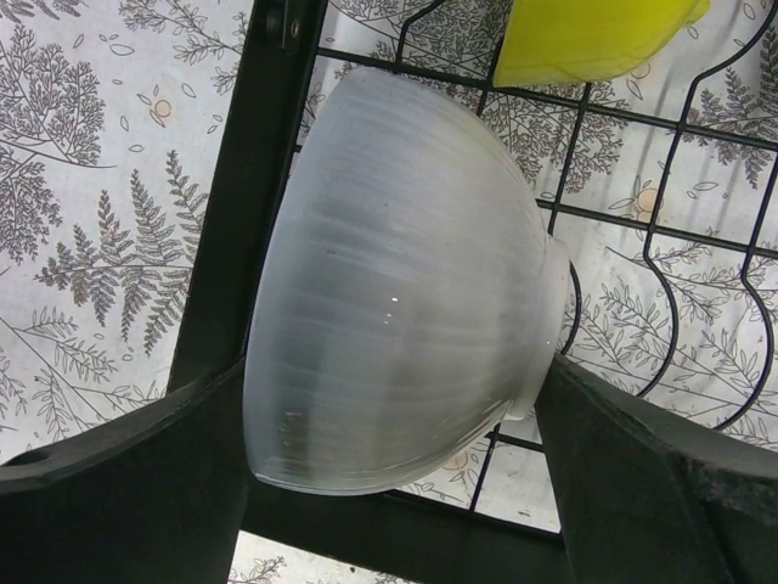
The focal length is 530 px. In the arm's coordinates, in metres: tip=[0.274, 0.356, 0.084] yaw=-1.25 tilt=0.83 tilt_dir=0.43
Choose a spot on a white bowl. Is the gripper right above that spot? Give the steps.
White bowl: at (412, 295)
Going straight down, the gripper lands at: (398, 362)
Offset right in the image ≈ 0.009 m
Offset up in the image ≈ 0.021 m
Image right, in the arm's axes = (cos(yaw), sin(yaw)) = (cos(-1.25), sin(-1.25)) = (0.315, -0.949)
Image up, in the arm's axes = (-sin(yaw), cos(yaw)) = (0.949, 0.315)
Move = offset right * image right + offset up * image up = 0.009 * (0.315, -0.949) + 0.021 * (0.949, 0.315) = (0.023, -0.002) m
Goal = tip + move = (0.274, 0.356) + (0.023, -0.002) = (0.297, 0.354) m
Distance to move = sqrt(0.023^2 + (-0.002)^2) = 0.023 m
Lined up (within 0.02 m)? 0.023 >= 0.02, so no
